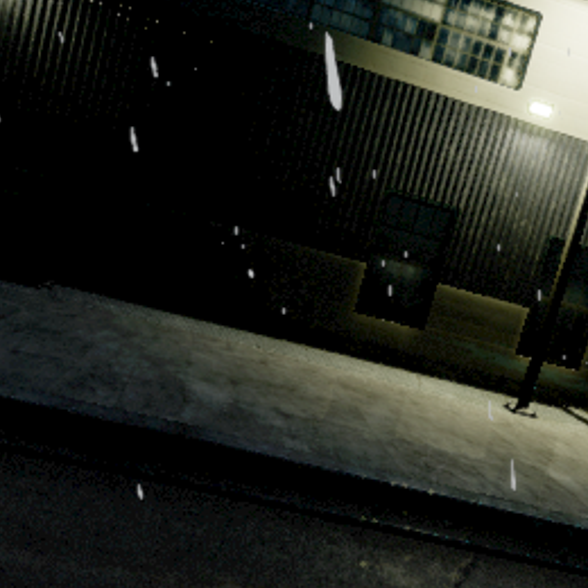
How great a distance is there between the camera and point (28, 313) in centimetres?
926

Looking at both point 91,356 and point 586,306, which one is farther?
point 586,306

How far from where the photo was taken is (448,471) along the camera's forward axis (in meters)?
6.88

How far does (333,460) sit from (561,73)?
11.0 m

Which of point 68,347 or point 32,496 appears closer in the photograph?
point 32,496

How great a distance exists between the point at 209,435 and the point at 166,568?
1.85 m

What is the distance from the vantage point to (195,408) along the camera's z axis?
679 centimetres

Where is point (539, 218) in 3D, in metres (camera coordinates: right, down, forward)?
(4.99, -1.49, 14.38)

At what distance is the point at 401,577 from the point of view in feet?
15.8

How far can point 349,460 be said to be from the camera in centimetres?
639

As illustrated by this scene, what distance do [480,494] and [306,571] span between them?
2355 millimetres

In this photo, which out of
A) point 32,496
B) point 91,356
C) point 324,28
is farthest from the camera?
point 324,28

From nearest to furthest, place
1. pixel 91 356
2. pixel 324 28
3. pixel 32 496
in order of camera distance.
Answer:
pixel 32 496
pixel 91 356
pixel 324 28

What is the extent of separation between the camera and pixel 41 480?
5.01 m

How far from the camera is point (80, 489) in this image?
501cm

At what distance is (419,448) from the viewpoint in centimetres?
748

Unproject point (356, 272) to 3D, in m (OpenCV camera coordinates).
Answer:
(1.28, -0.38, 14.31)

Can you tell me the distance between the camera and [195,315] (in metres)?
14.2

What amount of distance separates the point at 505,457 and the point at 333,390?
2.42 m

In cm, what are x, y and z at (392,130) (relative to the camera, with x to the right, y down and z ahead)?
(195, -311, 1409)

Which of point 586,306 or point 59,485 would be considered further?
point 586,306

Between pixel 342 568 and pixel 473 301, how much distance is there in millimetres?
10424

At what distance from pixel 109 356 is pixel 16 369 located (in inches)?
59.0
